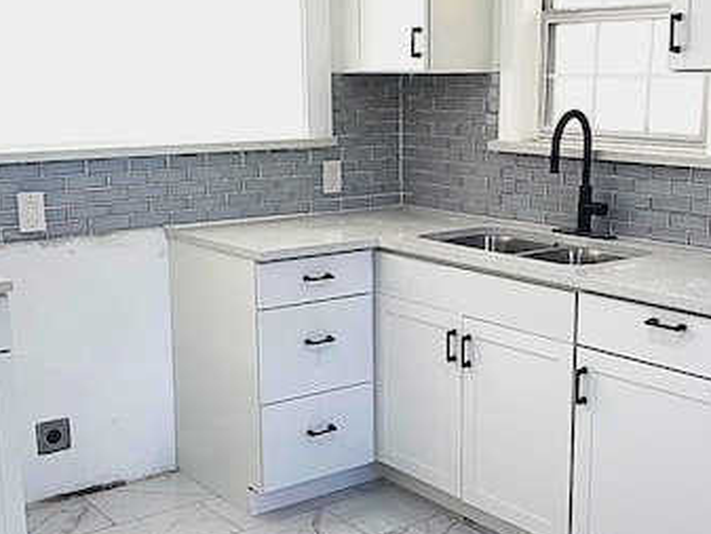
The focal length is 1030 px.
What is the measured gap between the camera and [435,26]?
3.38 metres

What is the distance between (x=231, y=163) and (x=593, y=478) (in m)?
1.69

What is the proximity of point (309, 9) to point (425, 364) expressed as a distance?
1.37 metres

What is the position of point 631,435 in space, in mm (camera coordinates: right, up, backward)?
(677, -414, -2486)

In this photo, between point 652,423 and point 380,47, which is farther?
point 380,47

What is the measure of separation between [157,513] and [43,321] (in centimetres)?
71

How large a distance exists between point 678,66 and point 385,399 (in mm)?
1395

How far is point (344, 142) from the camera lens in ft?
12.6

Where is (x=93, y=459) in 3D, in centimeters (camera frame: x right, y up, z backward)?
(-87, -64, -344)

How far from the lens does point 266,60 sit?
3.87 metres

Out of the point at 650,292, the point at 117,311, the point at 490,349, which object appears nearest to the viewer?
the point at 650,292

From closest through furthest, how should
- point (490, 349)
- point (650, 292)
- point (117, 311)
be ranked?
point (650, 292) < point (490, 349) < point (117, 311)

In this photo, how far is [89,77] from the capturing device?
195 inches

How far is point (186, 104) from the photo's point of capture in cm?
443

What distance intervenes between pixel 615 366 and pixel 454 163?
1439 millimetres

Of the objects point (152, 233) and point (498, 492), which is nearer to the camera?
point (498, 492)

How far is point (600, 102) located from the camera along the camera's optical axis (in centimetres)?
337

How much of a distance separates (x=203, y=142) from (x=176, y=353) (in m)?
0.73

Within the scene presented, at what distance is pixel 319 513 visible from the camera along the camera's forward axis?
3235mm

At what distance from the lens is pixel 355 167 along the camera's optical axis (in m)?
3.89

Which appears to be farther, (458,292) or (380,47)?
(380,47)

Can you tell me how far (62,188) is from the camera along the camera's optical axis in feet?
10.7

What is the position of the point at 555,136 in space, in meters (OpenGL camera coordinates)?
(0.60, 0.39, -3.07)
